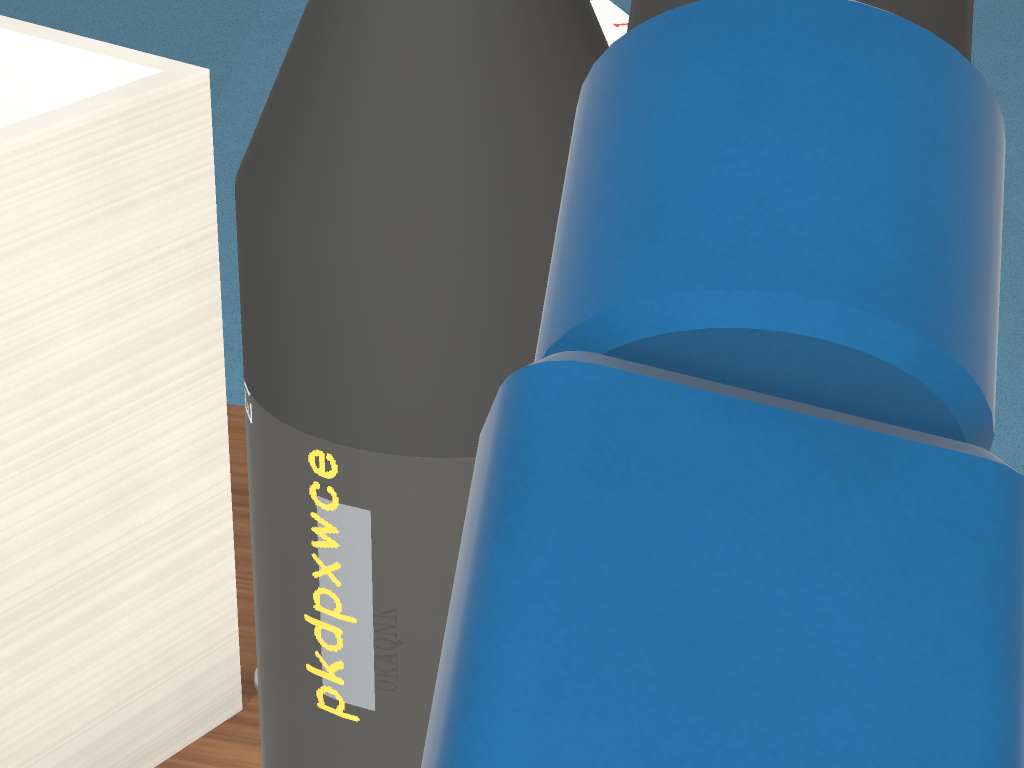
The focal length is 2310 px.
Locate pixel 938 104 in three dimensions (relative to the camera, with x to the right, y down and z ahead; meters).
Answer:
(0.050, -0.033, 0.272)

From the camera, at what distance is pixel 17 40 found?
541 mm

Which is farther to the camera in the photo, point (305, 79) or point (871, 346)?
point (305, 79)

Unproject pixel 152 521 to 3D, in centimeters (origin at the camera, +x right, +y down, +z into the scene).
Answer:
(-8.4, 3.2, 54.1)

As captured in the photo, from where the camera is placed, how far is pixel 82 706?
1.767ft

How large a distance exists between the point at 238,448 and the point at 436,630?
32.4 centimetres

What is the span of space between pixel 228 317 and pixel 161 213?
1.878 meters

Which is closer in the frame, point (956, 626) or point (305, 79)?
point (956, 626)

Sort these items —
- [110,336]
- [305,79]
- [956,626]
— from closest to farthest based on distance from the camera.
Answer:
[956,626], [305,79], [110,336]

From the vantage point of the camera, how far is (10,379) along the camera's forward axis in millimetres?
491

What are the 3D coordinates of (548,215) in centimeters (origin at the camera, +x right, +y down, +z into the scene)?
(0.6, -2.8, 37.9)

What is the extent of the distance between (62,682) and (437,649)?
15.4 cm

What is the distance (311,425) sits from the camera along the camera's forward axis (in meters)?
0.397

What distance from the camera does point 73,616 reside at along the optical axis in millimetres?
528

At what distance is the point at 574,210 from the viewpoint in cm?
27.6

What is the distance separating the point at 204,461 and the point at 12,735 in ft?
0.257

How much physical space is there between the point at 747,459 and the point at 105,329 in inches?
11.15

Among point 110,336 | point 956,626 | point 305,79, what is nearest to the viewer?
point 956,626

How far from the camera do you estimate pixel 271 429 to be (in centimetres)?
40.7

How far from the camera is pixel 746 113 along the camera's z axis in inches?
10.44

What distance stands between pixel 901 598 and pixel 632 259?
0.048 m

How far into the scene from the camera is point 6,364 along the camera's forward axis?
1.605 feet
